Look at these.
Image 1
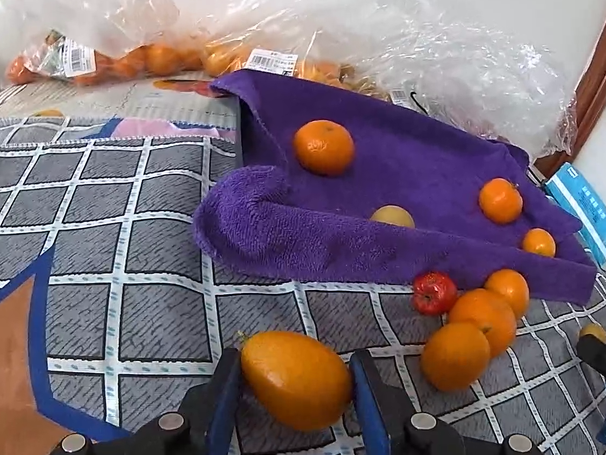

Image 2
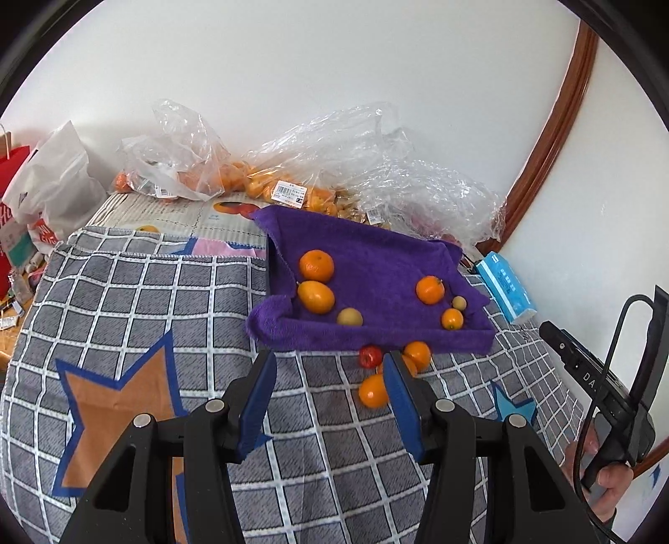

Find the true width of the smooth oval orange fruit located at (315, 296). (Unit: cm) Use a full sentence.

The estimated width of the smooth oval orange fruit located at (315, 296) is 4.2cm.

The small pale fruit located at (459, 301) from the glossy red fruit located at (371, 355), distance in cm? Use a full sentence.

The straight-line distance between the small pale fruit located at (459, 301) and the glossy red fruit located at (371, 355) is 21.2cm.

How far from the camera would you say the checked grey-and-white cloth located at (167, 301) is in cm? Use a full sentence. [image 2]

The depth of the checked grey-and-white cloth located at (167, 301) is 21.9cm.

